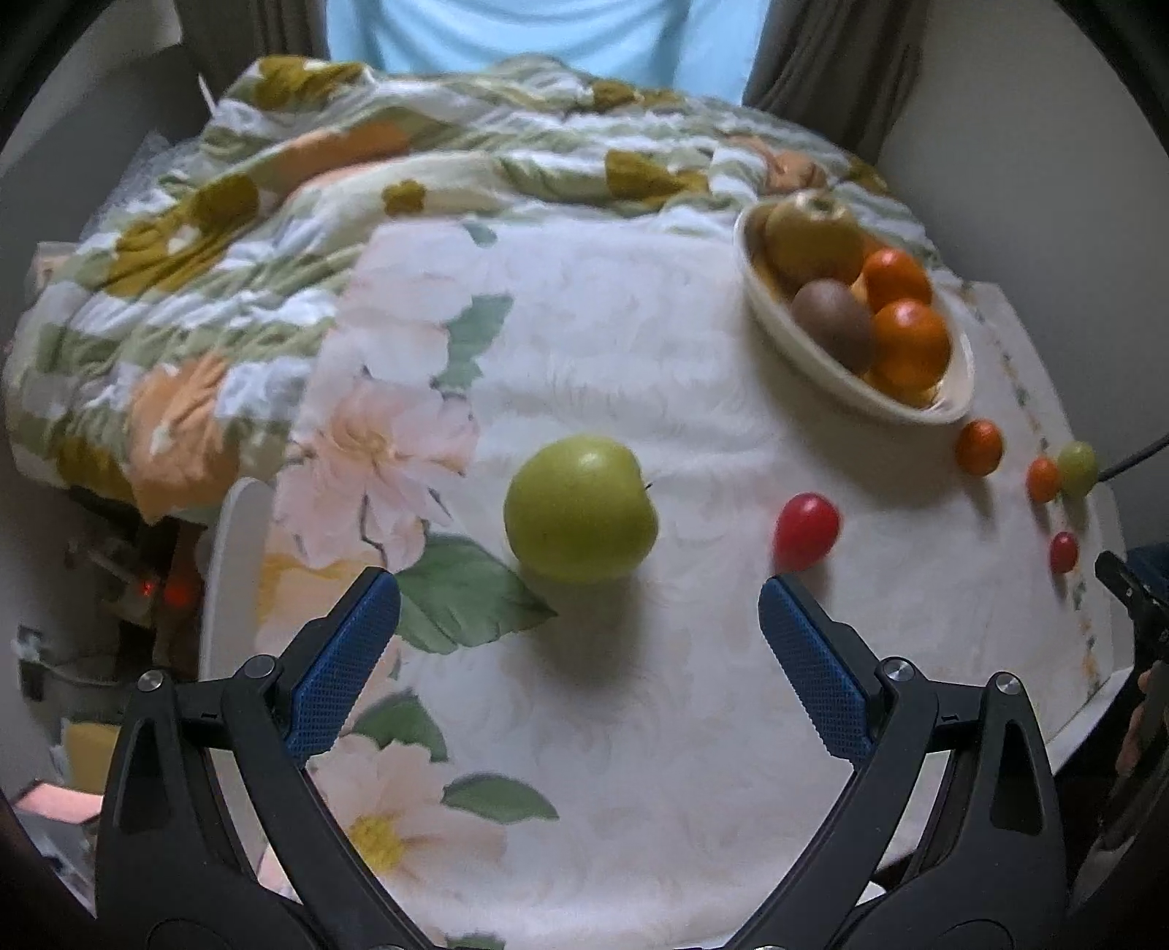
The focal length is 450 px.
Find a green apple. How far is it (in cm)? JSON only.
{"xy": [580, 507], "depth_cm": 14.1}
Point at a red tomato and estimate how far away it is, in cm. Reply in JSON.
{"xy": [806, 529], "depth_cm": 17.2}
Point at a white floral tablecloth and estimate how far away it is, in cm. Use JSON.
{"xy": [584, 351], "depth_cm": 23.0}
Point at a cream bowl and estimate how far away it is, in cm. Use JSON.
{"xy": [817, 359], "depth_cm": 20.2}
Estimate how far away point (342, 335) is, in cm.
21.8
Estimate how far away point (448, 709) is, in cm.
14.7
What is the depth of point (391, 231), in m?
0.265
